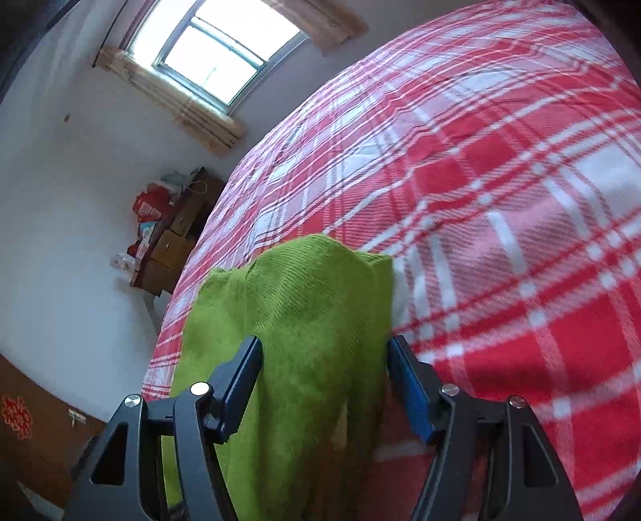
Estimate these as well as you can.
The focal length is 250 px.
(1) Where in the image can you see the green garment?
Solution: (x=304, y=320)
